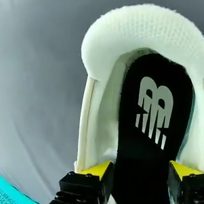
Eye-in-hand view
- nearer to lens (point [101, 3] / point [104, 123]): point [104, 123]
- point [202, 153] observed depth (metres): 0.074
- more distant: point [44, 24] or point [152, 91]: point [44, 24]
- distance from camera to point [83, 116] (metres): 0.096
